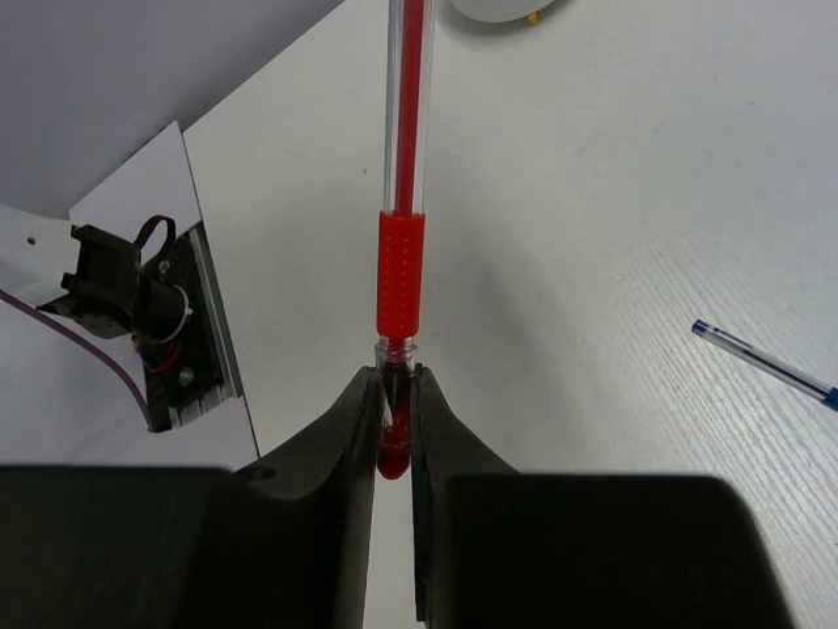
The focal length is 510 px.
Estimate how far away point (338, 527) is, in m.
0.063
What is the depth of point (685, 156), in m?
0.390
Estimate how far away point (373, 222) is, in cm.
50.2
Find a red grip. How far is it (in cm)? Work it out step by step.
Location: (400, 235)
Edge pixels: (396, 337), (402, 217)
Span in pixels = √((402 - 396)² + (337 - 217)²) = 120 px
Real span ≈ 2.9 cm
Depth = focal length × real span / span in pixels = 510 × 2.9 / 120 = 12.3 cm
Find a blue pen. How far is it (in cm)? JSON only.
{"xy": [714, 334], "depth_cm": 34.3}
